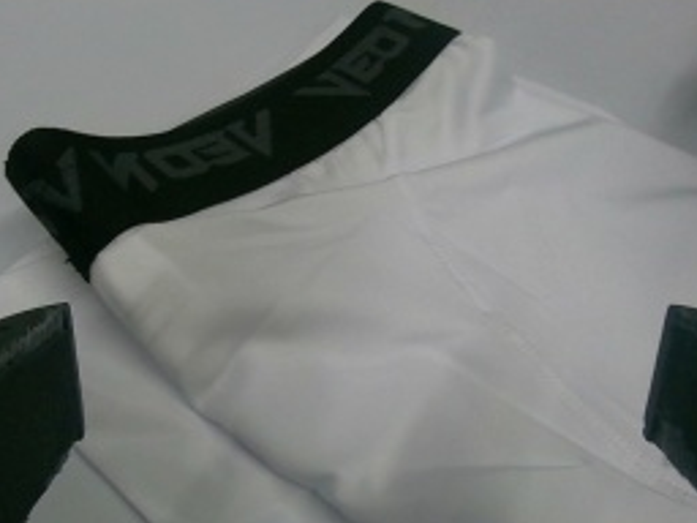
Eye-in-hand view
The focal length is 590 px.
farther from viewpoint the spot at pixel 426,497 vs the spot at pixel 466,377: The spot at pixel 466,377.
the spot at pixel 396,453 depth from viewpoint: 13.8 centimeters.
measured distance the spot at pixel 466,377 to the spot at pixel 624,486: 4.3 centimeters.
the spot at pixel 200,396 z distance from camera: 13.7 centimeters.
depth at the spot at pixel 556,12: 29.7 centimeters.
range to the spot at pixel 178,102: 21.7 centimeters.
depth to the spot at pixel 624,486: 14.0 centimeters.
